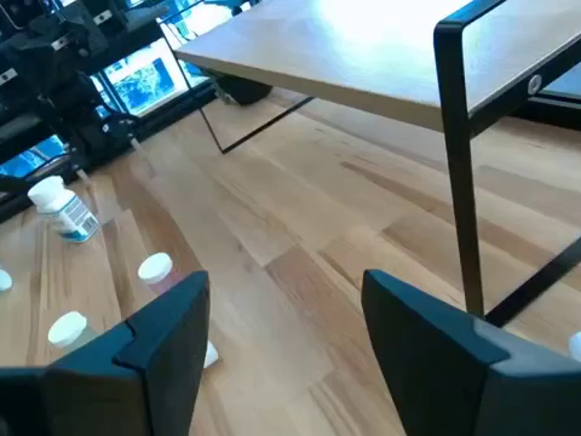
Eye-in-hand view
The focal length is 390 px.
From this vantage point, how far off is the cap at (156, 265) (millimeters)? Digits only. 299
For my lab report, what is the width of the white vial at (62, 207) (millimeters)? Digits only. 45
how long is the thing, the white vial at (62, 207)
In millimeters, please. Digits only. 92
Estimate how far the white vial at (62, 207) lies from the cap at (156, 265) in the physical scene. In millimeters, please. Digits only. 236
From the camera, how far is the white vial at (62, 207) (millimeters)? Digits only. 469
